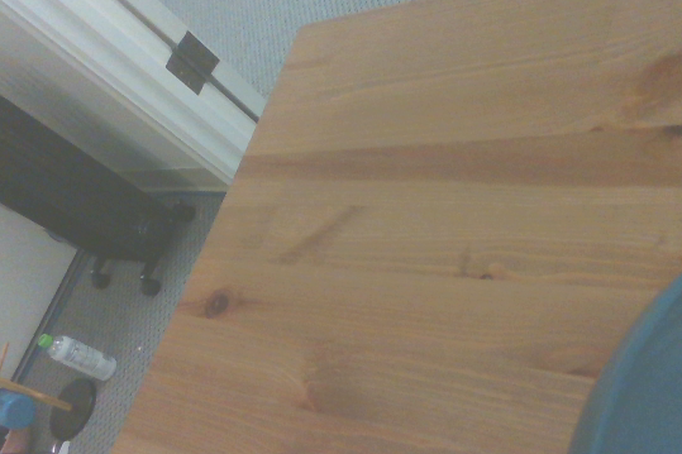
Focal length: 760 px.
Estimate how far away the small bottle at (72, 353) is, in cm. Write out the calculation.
True size ≈ 20.4 cm
Edges: (39, 338), (113, 372)
Size in pixels = √((113 - 39)² + (372 - 338)²) = 81 px
Depth = focal length × true size / size in pixels = 760 × 20.4 / 81 = 191.4 cm
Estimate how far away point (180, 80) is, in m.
1.861
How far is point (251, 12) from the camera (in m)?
2.556
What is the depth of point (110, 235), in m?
2.031
